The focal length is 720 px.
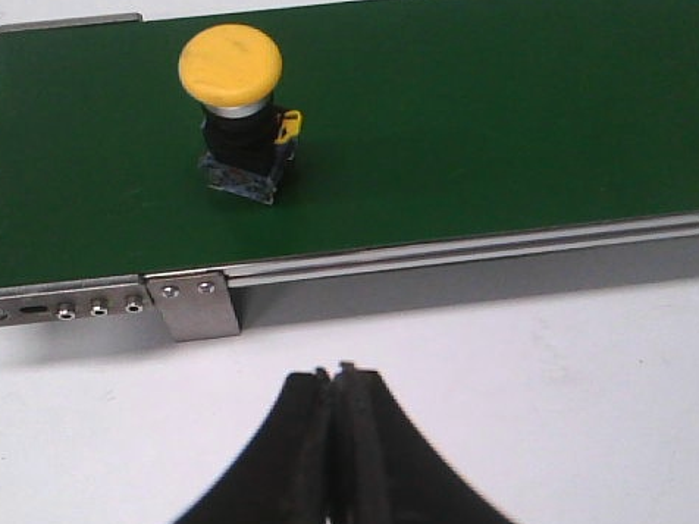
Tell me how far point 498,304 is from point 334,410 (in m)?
0.278

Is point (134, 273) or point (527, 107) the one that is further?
point (527, 107)

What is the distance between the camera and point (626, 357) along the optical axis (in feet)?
1.200

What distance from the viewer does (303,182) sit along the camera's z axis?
1.076 feet

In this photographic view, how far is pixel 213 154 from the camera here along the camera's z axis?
305mm

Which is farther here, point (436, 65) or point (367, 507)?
point (436, 65)

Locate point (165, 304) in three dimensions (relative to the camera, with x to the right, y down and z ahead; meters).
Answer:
(-0.084, 0.019, 0.325)

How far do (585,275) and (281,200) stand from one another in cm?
17.2

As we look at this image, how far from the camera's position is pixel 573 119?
347mm

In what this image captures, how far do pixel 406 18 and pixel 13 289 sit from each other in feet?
0.762

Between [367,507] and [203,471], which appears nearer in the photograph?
[367,507]

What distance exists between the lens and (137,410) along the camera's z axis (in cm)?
35.0

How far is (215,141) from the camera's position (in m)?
0.294

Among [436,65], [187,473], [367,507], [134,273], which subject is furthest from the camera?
[436,65]

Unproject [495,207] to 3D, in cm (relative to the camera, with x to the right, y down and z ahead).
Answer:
(6.5, -2.4, 32.3)

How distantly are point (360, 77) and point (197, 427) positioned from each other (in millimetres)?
189

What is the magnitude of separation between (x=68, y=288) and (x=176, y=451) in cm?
9.5

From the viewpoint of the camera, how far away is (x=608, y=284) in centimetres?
38.5

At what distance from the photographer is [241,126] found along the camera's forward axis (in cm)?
28.3

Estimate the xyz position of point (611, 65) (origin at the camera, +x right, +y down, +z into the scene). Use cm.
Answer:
(13.0, -9.8, 36.3)

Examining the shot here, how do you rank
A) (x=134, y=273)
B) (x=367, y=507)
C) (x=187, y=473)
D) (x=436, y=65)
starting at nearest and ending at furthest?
(x=367, y=507)
(x=134, y=273)
(x=187, y=473)
(x=436, y=65)

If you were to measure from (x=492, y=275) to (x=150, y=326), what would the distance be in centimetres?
18.2

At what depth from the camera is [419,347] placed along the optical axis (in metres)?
0.367
